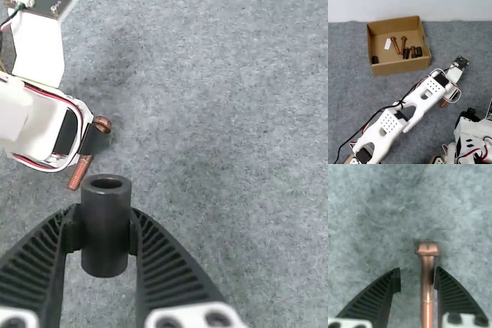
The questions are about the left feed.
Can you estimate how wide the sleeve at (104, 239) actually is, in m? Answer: 0.018 meters
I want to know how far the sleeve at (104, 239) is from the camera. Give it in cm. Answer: 11.9 centimeters
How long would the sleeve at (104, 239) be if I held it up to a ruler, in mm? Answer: 42 millimeters
